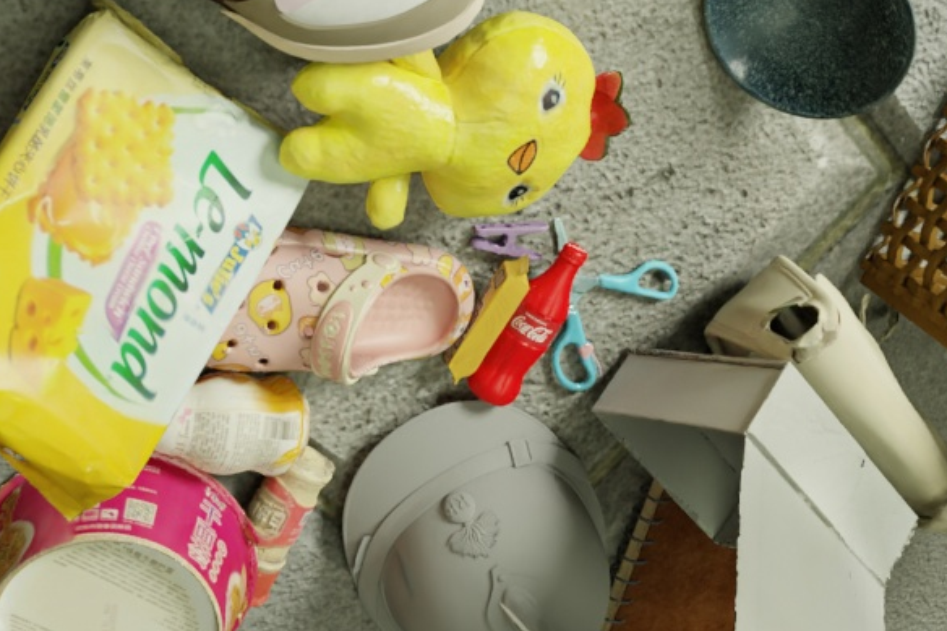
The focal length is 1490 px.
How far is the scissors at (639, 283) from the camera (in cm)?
101.1
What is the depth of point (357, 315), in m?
0.86
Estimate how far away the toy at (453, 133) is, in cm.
85.4
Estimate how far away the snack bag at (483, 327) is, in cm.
96.6
